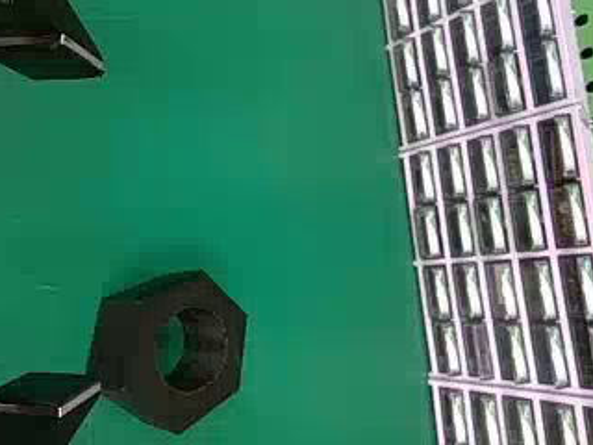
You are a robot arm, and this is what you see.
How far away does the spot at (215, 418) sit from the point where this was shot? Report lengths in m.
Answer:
~0.304 metres.
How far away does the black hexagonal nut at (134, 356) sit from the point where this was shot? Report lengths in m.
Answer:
~0.218 metres.
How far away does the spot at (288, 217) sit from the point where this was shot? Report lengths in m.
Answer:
~0.396 metres.
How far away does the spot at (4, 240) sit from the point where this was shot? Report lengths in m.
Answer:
~0.225 metres.
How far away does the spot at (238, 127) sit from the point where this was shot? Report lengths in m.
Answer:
~0.364 metres.
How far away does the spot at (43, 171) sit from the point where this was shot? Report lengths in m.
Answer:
~0.244 metres.
